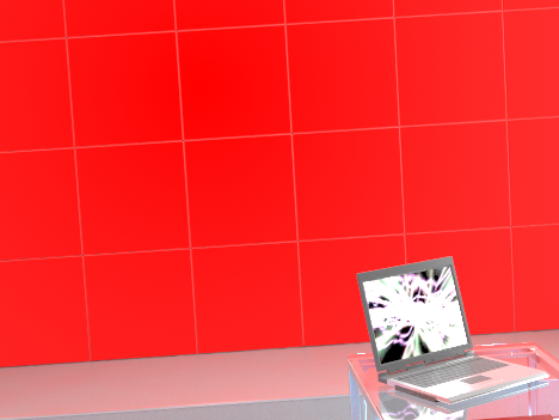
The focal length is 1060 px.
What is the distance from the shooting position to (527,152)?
4971 millimetres

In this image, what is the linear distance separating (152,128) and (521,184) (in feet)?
5.69

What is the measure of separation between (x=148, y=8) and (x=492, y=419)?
289cm

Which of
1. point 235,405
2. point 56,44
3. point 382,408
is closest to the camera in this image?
point 382,408

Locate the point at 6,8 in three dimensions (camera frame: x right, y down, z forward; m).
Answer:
(-1.23, -0.91, 4.71)

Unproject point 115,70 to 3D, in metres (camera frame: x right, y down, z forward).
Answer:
(-0.75, -0.64, 4.78)

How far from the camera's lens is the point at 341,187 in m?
4.92

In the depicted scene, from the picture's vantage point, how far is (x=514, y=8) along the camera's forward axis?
192 inches

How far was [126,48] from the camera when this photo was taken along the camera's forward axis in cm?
478

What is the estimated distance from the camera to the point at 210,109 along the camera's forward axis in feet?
15.9

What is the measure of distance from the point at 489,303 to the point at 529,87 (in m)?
1.02

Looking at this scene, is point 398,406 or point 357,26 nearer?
point 398,406

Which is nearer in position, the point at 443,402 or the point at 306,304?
the point at 443,402

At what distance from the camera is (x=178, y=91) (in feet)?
15.8

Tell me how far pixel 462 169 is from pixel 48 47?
78.2 inches

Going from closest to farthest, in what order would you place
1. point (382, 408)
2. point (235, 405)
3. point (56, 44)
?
point (382, 408), point (235, 405), point (56, 44)

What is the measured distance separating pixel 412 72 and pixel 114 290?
1.71 metres

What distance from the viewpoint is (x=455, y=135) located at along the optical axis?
4.94 meters

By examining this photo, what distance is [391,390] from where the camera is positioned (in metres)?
2.73

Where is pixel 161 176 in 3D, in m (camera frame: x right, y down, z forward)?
(-0.54, -0.15, 4.86)

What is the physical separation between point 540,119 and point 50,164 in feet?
7.45

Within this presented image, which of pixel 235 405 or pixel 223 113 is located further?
pixel 223 113

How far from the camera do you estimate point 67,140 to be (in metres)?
4.80
